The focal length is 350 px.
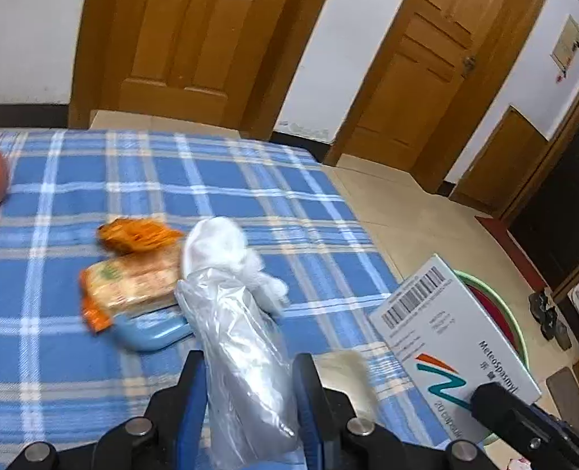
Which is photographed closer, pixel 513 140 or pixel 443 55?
pixel 443 55

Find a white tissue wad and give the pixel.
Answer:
(220, 245)

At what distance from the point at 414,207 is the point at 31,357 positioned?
6.914ft

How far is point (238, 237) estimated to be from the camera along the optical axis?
246 mm

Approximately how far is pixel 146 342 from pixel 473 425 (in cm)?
19.0

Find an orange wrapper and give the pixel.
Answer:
(138,236)

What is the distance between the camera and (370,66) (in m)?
1.580

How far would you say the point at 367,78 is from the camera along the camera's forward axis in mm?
1629

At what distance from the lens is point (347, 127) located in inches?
71.29

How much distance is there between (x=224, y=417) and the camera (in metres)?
0.102

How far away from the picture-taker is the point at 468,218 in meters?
2.383

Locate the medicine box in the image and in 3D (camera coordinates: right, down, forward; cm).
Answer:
[450,334], at (7.8, 4.5, 14.7)

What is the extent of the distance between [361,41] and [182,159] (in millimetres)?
1469

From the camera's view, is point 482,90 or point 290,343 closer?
point 290,343

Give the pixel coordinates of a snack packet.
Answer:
[132, 284]

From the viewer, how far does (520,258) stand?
2.356 m

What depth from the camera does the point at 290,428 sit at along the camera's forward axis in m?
0.097

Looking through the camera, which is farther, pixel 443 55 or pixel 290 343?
pixel 443 55

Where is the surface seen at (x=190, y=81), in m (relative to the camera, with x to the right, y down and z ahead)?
(-0.485, -0.802, 1.600)

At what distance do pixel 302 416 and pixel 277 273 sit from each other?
205 millimetres

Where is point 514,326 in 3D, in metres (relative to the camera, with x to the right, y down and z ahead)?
(0.339, 0.123, 0.422)

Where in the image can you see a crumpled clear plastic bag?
(245, 363)
